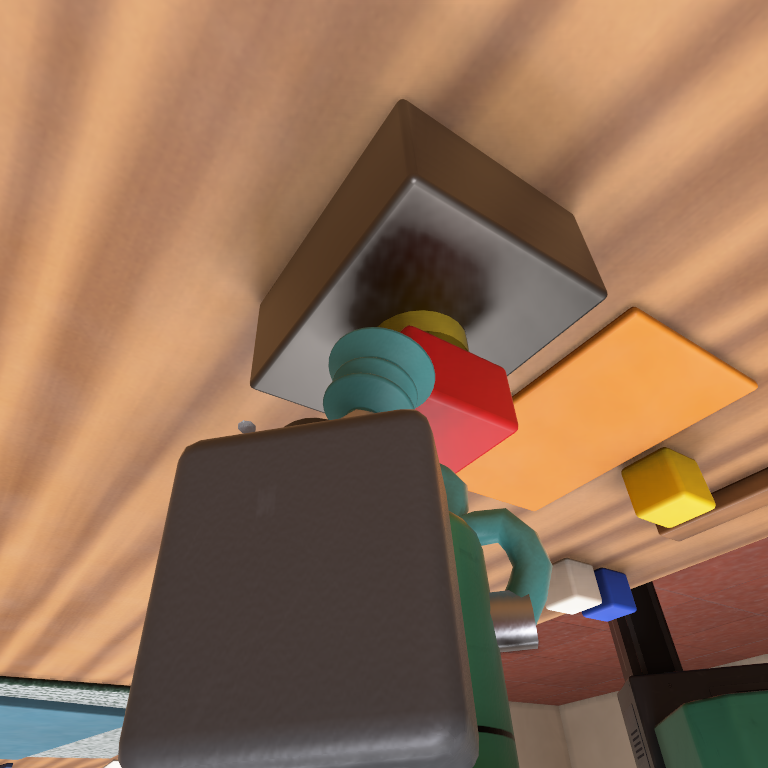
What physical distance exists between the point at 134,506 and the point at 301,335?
214 millimetres

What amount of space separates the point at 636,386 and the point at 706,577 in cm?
295.2

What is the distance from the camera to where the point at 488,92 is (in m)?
0.153

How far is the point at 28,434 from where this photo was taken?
265mm

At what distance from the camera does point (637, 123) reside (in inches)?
6.39

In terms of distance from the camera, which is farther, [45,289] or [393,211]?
[45,289]

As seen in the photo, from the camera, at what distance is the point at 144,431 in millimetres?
267

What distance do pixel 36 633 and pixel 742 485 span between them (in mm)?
555

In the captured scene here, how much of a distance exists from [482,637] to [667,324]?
18.8cm

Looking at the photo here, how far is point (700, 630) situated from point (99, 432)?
400.4 cm

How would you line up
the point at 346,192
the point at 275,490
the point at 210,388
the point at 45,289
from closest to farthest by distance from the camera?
1. the point at 275,490
2. the point at 346,192
3. the point at 45,289
4. the point at 210,388

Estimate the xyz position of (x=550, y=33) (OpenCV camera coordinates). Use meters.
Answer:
(0.042, -0.088, 0.143)

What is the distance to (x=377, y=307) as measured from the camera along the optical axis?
15.8 cm

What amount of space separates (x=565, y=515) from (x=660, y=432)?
0.101m

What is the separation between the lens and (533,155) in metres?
0.168

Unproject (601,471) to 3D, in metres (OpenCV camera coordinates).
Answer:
(0.118, 0.047, 0.308)

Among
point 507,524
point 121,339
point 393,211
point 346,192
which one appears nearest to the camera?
point 507,524

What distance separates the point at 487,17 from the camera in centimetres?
13.9

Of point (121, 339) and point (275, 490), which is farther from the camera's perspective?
point (121, 339)

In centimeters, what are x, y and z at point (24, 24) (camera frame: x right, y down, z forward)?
(-8.6, -8.6, 13.6)

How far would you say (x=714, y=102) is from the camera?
0.520 feet

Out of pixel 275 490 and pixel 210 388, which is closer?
pixel 275 490

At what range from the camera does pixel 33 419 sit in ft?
0.840
